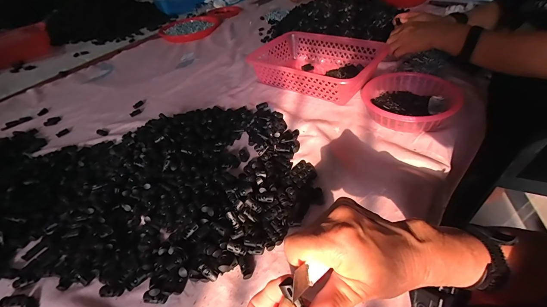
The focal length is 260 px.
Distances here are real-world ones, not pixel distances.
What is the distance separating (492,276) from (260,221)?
10.22 inches

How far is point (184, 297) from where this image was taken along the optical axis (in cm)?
32.5

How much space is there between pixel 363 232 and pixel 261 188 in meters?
0.216

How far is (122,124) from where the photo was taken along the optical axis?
24.66 inches

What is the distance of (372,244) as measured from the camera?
199mm

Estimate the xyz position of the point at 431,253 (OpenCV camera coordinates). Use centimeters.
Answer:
(13.2, 8.3, 22.0)

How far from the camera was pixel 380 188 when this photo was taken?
41.0cm

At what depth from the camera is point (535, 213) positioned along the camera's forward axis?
83.9 centimetres

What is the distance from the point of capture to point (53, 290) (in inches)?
13.65

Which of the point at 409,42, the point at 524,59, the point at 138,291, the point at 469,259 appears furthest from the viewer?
the point at 409,42

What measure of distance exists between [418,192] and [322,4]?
0.693 metres

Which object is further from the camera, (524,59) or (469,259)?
(524,59)

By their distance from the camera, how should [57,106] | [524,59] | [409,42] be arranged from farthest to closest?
[57,106]
[409,42]
[524,59]

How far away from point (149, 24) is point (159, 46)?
1.047ft

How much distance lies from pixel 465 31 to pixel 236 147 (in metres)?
0.546

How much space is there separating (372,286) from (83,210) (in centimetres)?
44.1

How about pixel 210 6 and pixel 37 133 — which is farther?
pixel 210 6

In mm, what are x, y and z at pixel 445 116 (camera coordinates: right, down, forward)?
(291, -62, 443)

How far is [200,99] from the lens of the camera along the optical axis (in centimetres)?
66.3

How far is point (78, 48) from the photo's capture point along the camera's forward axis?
1.047m

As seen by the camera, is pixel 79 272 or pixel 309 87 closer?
pixel 79 272

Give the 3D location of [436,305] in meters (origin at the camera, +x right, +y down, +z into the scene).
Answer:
(0.157, 0.147, 0.253)

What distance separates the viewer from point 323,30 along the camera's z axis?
0.783 m
